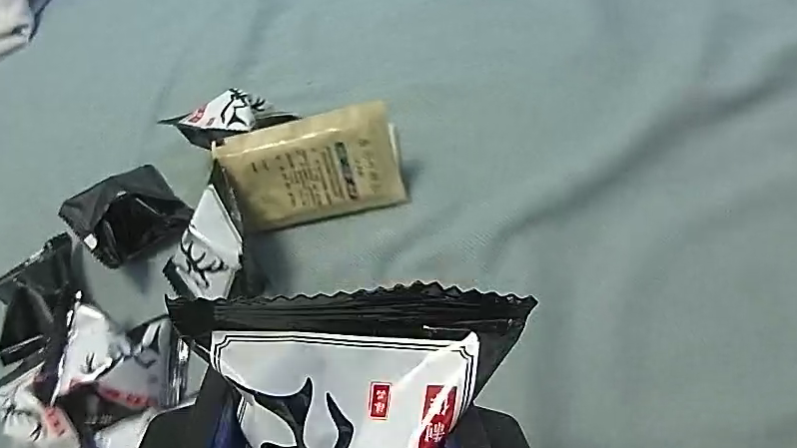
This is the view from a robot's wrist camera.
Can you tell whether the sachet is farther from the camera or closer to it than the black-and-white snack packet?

farther

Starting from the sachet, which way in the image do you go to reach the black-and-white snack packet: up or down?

down

